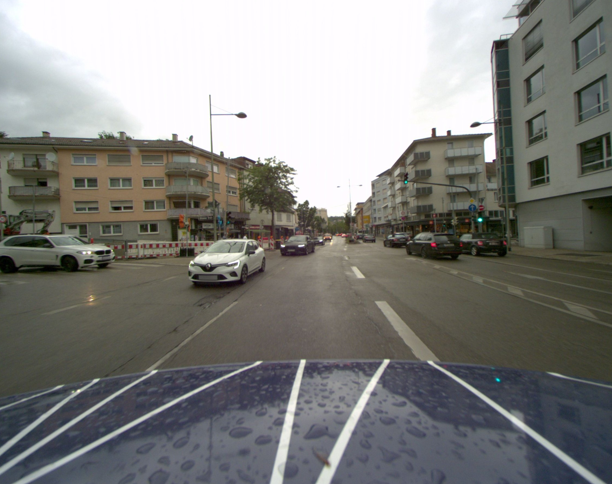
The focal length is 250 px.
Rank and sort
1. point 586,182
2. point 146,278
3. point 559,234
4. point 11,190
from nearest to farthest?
point 146,278, point 586,182, point 559,234, point 11,190

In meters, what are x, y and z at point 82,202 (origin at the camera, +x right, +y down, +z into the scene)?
(-25.89, -4.64, 28.27)

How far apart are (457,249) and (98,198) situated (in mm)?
35980

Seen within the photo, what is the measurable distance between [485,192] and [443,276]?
39.4 m

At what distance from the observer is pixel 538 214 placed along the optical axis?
1766 cm

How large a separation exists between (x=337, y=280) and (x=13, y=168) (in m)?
39.6

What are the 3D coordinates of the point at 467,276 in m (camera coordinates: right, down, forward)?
(5.64, 1.19, 8.73)

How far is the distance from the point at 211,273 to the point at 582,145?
69.1ft

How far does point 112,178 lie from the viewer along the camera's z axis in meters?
28.9

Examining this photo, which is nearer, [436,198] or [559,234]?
[559,234]

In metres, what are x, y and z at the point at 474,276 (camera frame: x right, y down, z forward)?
(5.76, 1.18, 8.56)

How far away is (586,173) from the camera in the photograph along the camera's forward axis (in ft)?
46.3

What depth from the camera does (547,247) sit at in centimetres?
1657

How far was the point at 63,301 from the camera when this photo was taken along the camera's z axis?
6756 millimetres

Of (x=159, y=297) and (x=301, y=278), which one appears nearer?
(x=159, y=297)

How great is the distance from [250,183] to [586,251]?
1312 inches

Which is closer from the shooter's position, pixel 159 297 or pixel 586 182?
pixel 159 297

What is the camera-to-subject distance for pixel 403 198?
47.4 metres

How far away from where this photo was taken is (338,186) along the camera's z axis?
45.5 meters

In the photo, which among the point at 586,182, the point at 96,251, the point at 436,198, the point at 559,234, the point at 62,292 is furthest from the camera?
the point at 436,198

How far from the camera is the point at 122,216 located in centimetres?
2907

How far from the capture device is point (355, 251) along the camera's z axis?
20.5m

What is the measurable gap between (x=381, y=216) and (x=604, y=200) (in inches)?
2563
